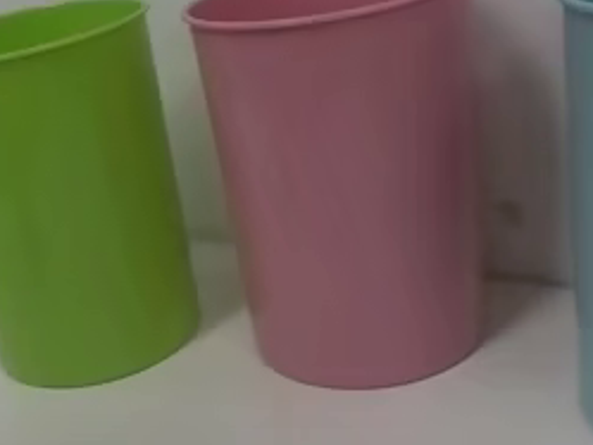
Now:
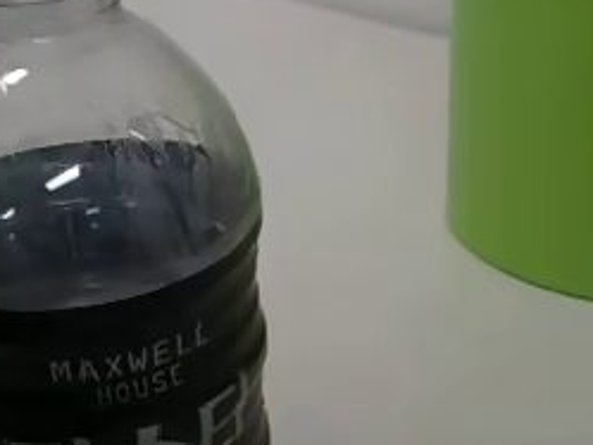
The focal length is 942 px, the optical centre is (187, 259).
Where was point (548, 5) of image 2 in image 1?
out of view
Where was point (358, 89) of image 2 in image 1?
out of view
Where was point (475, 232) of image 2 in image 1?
[3, 364]
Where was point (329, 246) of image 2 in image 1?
out of view
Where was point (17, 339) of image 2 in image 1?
out of view
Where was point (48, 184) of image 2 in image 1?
out of view
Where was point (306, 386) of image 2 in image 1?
out of view
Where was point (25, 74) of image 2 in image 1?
out of view
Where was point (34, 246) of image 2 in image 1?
out of view
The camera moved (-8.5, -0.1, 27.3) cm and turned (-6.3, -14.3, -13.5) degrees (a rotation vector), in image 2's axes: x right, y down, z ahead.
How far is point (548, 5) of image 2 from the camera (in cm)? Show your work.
In image 1: out of view, so can't triangulate
Estimated depth ~ 31.1 cm
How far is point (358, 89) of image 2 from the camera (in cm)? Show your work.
In image 1: out of view, so can't triangulate
Estimated depth ~ 57.4 cm
